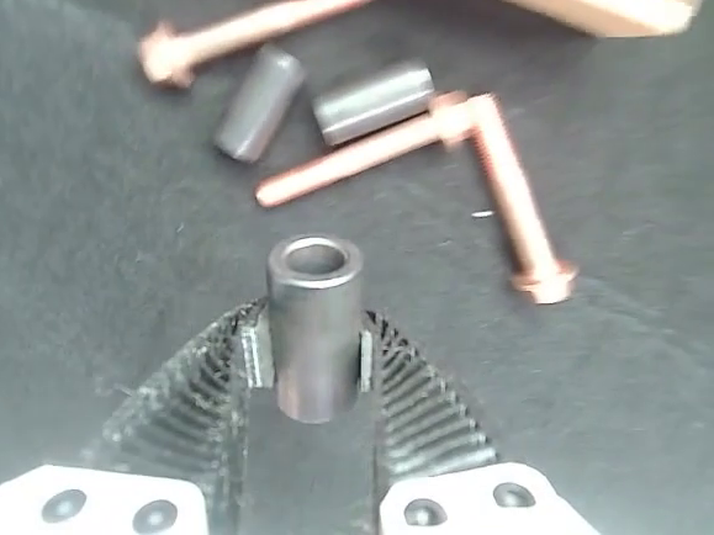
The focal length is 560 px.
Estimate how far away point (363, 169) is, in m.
0.194
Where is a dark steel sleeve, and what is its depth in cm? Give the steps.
Pixel: (297, 264)
Edges: (315, 236), (315, 422)
Span in pixels = 422 - 236 = 186 px
Actual span: about 4.1 cm
Depth = focal length * actual span / span in pixels = 560 * 4.1 / 186 = 12.3 cm
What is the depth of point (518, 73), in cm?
18.7
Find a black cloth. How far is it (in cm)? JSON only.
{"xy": [98, 232], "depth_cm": 20.9}
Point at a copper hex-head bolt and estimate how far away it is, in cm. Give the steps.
Pixel: (546, 276)
Edges: (475, 131), (557, 301)
Span in pixels = sqrt((557 - 475)^2 + (301 - 131)^2) = 189 px
Actual span: about 6.9 cm
Depth = focal length * actual span / span in pixels = 560 * 6.9 / 189 = 20.4 cm
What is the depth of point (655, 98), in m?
0.188
